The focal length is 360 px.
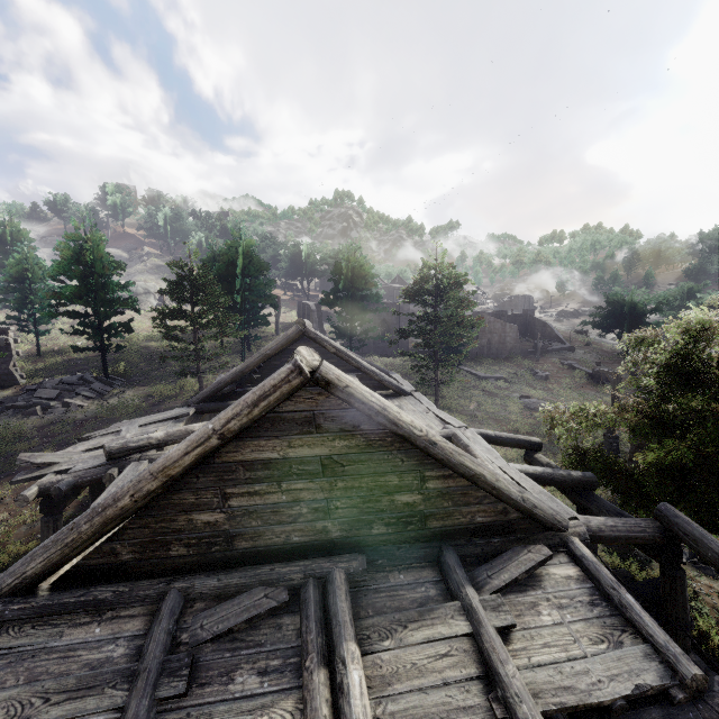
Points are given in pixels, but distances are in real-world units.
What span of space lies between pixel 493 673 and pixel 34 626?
5.78m

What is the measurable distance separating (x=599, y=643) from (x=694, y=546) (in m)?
3.10

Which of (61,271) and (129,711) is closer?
(129,711)

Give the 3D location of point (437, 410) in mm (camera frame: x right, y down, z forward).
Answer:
(2820, 1846, 12984)

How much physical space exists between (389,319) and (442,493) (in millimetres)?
37746

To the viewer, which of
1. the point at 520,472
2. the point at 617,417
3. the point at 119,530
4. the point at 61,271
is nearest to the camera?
the point at 119,530

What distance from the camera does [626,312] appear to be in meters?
44.4

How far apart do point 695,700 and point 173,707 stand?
6141 millimetres

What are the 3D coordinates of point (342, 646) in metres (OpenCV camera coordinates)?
(-0.21, 3.47, 4.35)

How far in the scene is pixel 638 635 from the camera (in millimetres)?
4828

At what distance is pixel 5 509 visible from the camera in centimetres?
1410

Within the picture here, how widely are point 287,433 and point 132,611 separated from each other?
3.10m

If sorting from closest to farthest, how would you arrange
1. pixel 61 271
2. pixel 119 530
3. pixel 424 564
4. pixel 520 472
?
pixel 119 530 < pixel 424 564 < pixel 520 472 < pixel 61 271

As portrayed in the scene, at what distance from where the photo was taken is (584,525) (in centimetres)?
652

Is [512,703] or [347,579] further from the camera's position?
[347,579]

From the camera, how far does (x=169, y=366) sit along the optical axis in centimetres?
3036

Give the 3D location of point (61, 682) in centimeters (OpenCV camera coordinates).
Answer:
(-337, 365, 406)

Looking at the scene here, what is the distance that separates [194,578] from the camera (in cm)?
515

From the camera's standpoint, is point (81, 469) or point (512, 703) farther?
point (81, 469)

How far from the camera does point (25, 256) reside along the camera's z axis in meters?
28.6

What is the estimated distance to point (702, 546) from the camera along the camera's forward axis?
20.1 feet

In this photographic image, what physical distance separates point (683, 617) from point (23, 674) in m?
10.6

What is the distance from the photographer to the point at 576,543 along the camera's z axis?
6.06m
